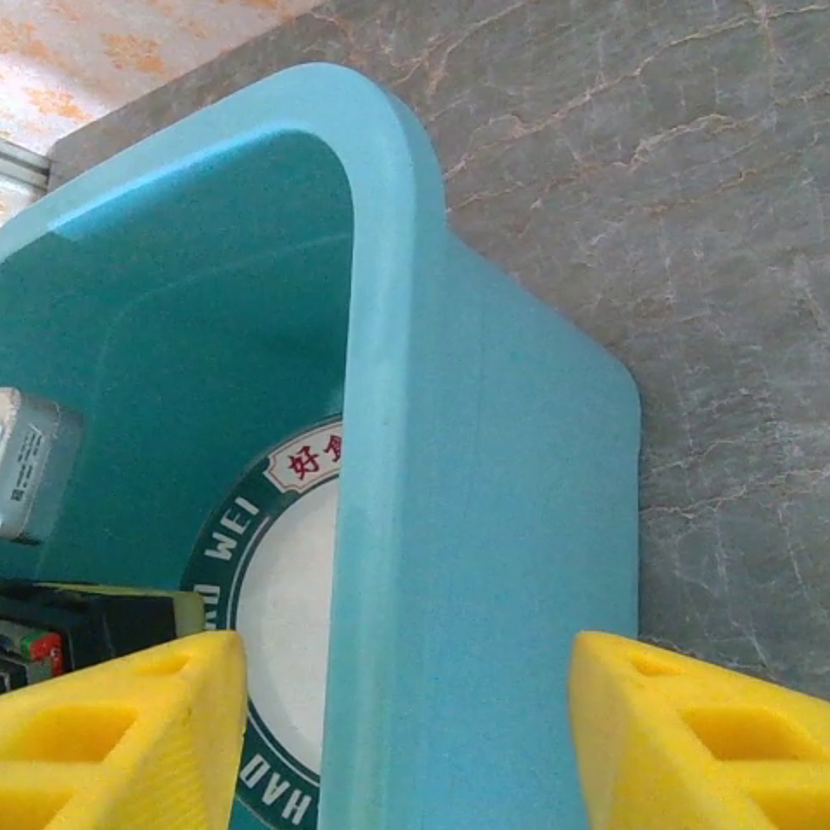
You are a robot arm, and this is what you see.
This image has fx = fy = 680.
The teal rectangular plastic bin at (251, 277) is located 18.1cm from the end effector's fingertips.
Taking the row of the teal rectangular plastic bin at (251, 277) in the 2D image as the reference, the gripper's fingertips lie below it.
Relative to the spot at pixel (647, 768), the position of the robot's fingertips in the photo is higher.
